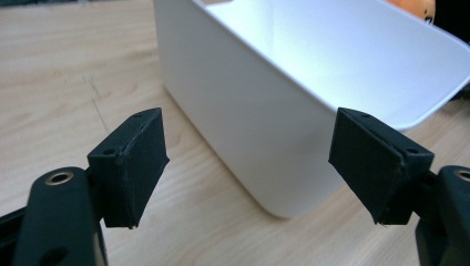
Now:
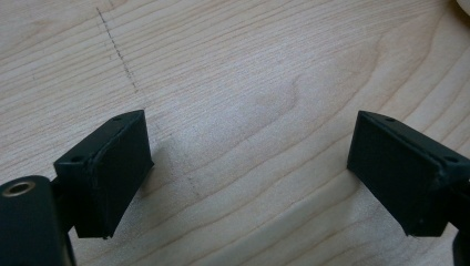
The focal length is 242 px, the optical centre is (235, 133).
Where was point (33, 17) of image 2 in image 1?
[57, 102]
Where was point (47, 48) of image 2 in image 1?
[64, 116]
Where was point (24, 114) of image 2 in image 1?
[52, 145]
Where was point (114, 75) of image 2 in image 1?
[97, 130]
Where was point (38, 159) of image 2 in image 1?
[59, 163]
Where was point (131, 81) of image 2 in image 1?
[105, 132]
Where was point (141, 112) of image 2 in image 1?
on the gripper
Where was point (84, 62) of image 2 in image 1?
[82, 123]
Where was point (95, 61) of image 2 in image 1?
[88, 123]
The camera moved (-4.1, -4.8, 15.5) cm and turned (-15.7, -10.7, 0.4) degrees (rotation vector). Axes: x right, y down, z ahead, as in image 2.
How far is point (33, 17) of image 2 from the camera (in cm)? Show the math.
Match in image 1: (57, 102)
Lens distortion: small
Without the rotation = (57, 102) rotated by (15.7, 10.7, -0.4) degrees = (109, 39)
Shift in x = 109 - 33 = 76 px
Pixels from centre = 109 - 235 = -126 px
Depth = (focal length * move right - pixels from centre * move ahead) / shift = (242 * (-4.1) - (-126) * 15.5) / 76 = (-992.2 - (-1953)) / 76 = 960.8 / 76 = 12.6 cm
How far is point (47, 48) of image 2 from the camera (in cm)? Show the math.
Match in image 1: (64, 116)
Lens distortion: small
Without the rotation = (64, 116) rotated by (15.7, 10.7, -0.4) degrees = (117, 53)
Shift in x = 117 - 47 = 70 px
Pixels from centre = 117 - 235 = -118 px
Depth = (focal length * move right - pixels from centre * move ahead) / shift = (242 * (-4.1) - (-118) * 15.5) / 70 = (-992.2 - (-1829)) / 70 = 836.8 / 70 = 12.0 cm
